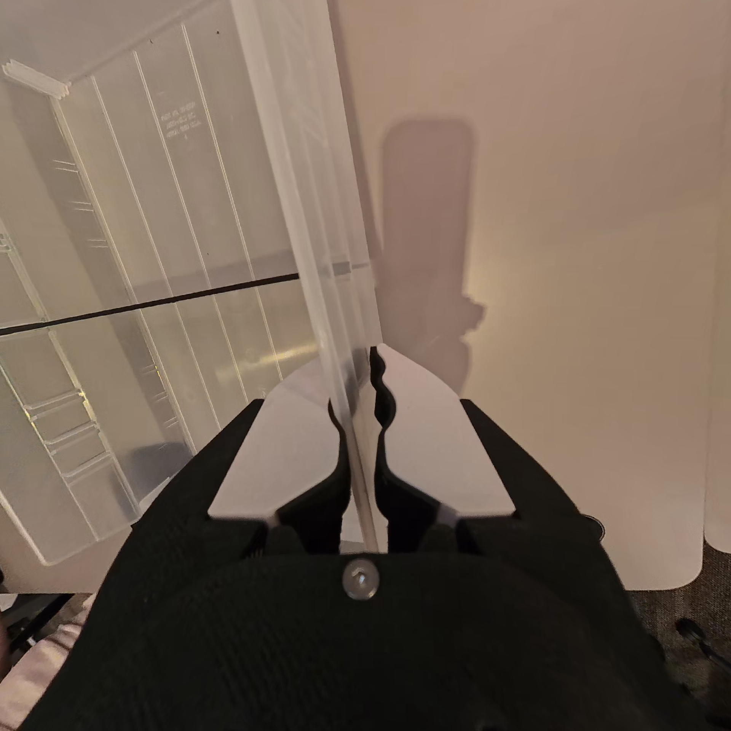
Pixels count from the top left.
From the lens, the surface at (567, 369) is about 7.5 in away.
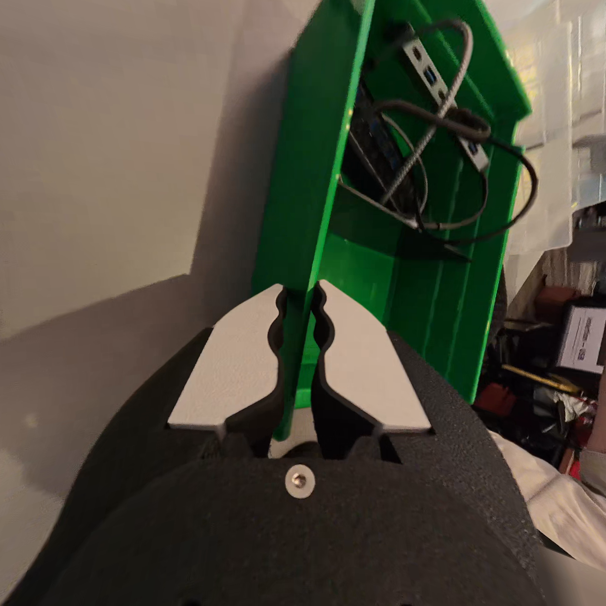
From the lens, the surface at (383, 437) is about 2.4 in away.
